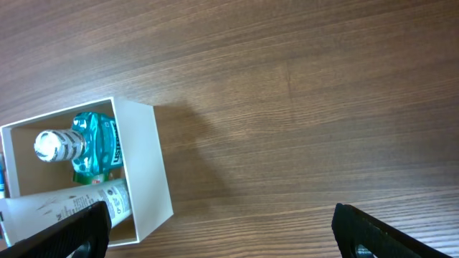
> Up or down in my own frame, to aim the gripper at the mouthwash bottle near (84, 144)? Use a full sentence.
In the end effector's frame, the vertical direction toward the mouthwash bottle near (84, 144) is down.
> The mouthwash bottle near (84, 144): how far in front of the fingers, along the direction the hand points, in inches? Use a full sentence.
In the gripper's forward direction, the gap from the tips to the mouthwash bottle near (84, 144) measures 5.9 inches.
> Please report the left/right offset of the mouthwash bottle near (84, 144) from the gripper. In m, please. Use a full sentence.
The TCP must translate sideways to align with the mouthwash bottle near (84, 144), by 0.156 meters left.
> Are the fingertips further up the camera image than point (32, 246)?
Yes.
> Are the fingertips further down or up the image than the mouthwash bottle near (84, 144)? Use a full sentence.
In the image, the fingertips appear further down.
